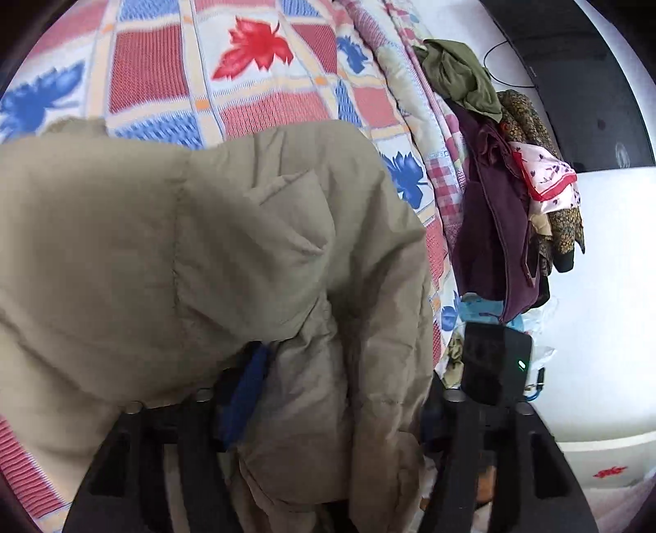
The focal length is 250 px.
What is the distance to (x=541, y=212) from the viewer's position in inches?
16.14

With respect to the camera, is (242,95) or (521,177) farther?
(521,177)

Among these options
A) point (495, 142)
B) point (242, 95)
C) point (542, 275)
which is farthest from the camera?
point (542, 275)

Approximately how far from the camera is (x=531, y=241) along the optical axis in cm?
45.2

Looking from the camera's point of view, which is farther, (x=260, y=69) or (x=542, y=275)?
(x=542, y=275)

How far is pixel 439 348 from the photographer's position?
370mm

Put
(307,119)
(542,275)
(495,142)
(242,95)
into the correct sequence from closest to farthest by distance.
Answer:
(242,95) → (307,119) → (495,142) → (542,275)

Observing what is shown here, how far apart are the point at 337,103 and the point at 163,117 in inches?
9.02

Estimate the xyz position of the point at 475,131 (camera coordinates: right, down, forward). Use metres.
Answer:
(0.321, -0.329, 0.419)

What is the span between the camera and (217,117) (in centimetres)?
20.8

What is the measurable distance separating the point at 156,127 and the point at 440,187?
0.496 metres

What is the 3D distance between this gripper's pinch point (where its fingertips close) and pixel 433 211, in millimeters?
407

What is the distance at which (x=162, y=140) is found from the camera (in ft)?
0.555

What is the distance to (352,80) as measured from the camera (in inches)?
13.94

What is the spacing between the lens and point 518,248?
1.326 feet

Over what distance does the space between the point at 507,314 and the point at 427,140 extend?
39.8 cm

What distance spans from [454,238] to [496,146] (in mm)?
227

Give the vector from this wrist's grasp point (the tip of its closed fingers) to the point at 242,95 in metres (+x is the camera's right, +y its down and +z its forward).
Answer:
(-0.101, -0.247, 0.090)

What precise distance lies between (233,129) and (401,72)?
0.433 m

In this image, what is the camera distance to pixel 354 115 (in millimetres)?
324

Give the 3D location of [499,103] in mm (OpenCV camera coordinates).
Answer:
(382, -400, 369)

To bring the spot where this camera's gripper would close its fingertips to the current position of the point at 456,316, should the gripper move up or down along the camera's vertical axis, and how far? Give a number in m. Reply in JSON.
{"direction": "down", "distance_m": 0.032}

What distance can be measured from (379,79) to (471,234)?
0.391 metres

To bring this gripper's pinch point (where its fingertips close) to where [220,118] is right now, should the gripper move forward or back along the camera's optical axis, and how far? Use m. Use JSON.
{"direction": "forward", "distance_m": 0.079}

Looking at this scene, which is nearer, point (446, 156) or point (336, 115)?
point (336, 115)

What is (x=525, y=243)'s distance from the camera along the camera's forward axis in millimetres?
407

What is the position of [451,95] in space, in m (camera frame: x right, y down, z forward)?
(0.271, -0.415, 0.407)
